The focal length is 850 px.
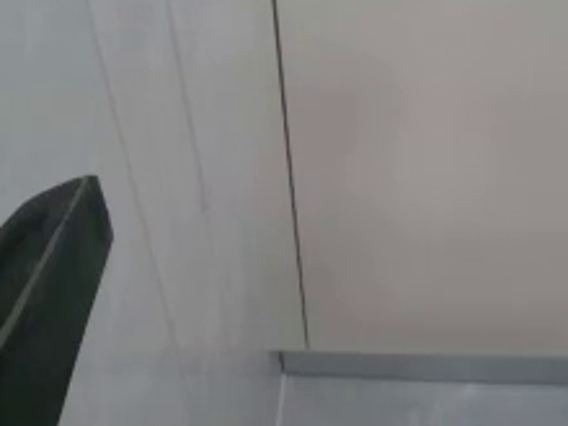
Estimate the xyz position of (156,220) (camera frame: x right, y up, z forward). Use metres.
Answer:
(-0.057, -0.004, 0.385)

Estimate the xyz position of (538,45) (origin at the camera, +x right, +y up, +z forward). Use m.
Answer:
(0.163, 0.108, 0.528)

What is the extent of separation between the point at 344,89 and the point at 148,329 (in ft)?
0.825

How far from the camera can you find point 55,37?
271 millimetres

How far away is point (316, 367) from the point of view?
0.864 metres

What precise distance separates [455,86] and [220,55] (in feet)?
0.553

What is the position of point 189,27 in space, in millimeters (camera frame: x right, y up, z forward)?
(-45, 90, 417)

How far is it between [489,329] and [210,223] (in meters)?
0.333

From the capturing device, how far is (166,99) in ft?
1.266

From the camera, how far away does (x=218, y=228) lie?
0.516 meters

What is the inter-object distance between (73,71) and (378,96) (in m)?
0.314

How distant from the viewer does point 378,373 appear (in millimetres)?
862

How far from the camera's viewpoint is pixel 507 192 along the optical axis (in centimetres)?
61.4

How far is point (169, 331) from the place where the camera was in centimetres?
41.6

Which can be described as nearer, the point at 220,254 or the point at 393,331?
the point at 220,254

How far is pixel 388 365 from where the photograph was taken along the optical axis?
853 mm

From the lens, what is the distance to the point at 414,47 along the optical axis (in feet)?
1.771

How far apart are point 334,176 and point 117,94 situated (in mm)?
314

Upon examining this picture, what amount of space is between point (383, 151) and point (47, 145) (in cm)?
36.0

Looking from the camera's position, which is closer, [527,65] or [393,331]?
[527,65]
